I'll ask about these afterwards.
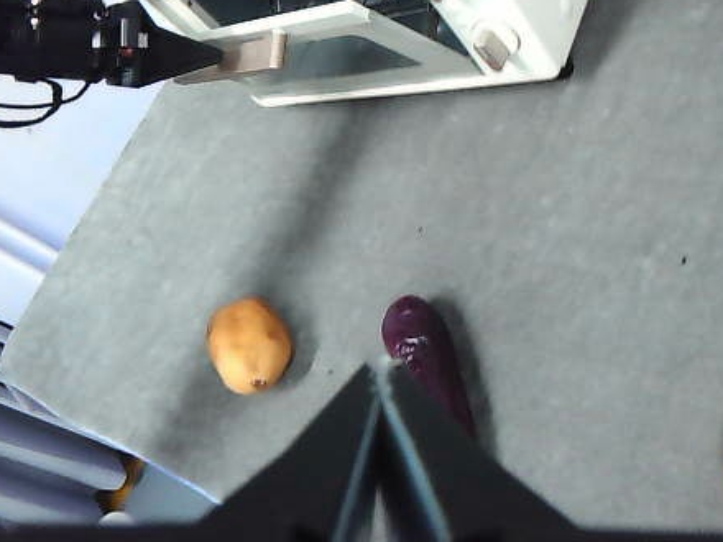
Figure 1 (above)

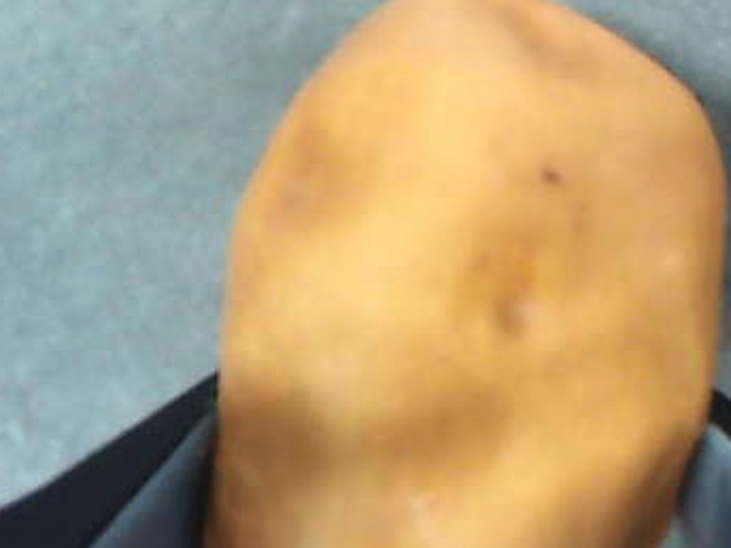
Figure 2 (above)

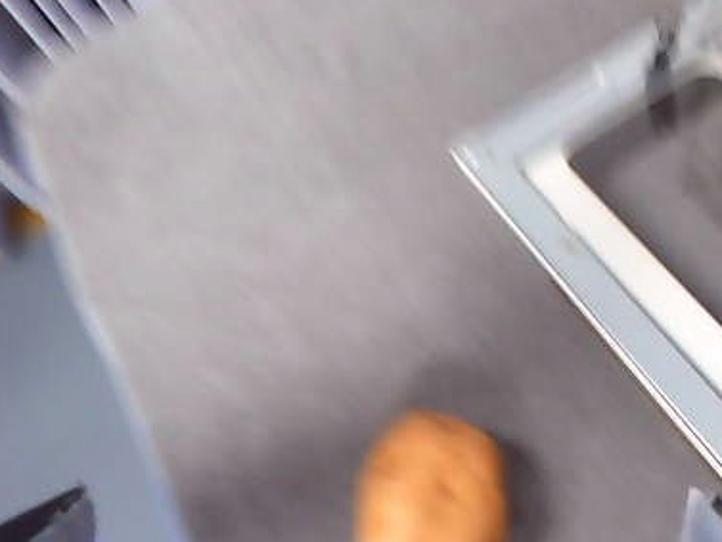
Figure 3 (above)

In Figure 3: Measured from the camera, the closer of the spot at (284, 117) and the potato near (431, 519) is the potato near (431, 519).
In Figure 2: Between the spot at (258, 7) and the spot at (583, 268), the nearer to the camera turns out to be the spot at (583, 268).
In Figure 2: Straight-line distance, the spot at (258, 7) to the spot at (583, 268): 3 inches.
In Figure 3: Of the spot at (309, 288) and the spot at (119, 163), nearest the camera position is the spot at (309, 288).
